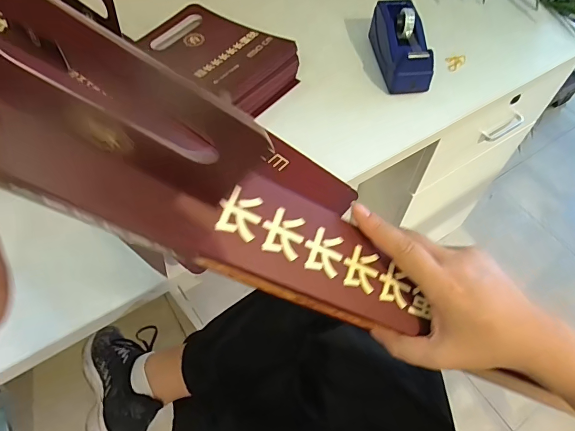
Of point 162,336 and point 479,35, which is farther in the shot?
point 162,336

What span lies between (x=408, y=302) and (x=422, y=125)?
1.385ft

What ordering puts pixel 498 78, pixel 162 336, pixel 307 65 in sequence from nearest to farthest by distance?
pixel 498 78, pixel 307 65, pixel 162 336

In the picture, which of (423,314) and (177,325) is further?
(177,325)

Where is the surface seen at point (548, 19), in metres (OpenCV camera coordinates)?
(0.482, -0.361, 0.686)

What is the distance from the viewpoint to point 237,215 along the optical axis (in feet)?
0.809

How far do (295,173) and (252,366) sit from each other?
28.7 cm

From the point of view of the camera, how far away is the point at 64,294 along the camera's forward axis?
0.445 metres

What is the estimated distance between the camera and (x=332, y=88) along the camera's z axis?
27.92 inches

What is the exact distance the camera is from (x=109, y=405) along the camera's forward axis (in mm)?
589

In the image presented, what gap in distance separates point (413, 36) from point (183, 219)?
50.2 cm

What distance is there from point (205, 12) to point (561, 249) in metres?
1.384

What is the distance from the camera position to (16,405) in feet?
3.497

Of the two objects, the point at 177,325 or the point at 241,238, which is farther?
the point at 177,325

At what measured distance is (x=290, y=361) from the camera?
54.2 cm

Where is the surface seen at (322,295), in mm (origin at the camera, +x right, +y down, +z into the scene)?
(24, 54, 264)

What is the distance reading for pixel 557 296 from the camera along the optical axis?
1.261 meters

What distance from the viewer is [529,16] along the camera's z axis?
2.256ft

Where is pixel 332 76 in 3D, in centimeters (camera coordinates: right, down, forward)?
(8.4, -25.2, 70.1)

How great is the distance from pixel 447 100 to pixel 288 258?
503 millimetres

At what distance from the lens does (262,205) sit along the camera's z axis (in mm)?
255

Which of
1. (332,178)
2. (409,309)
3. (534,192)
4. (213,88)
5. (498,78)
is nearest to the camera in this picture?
(409,309)

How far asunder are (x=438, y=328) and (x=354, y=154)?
0.491 meters
